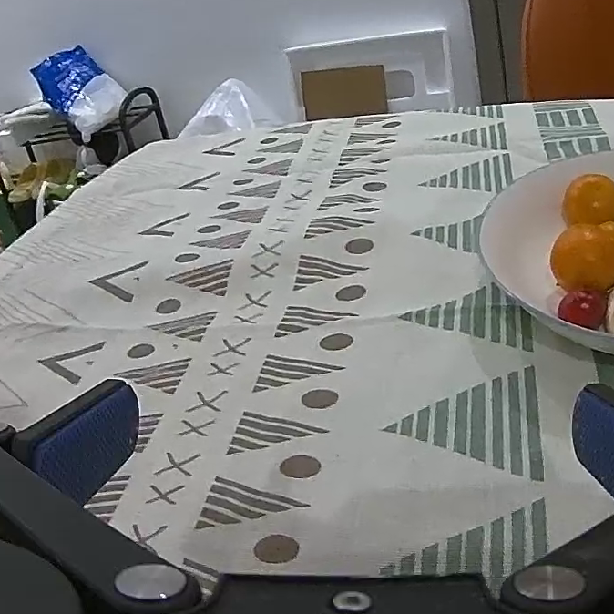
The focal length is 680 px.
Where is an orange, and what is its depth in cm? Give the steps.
Location: (583, 257)
Edge pixels: (587, 226), (587, 288)
Span in the image = 288 − 226 = 62 px
True span ≈ 3.3 cm
Distance from the camera = focal length × true span ÷ span in the image = 680 × 3.3 ÷ 62 = 36.2 cm
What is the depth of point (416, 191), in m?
0.513
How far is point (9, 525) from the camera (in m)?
0.065
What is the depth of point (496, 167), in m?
0.525
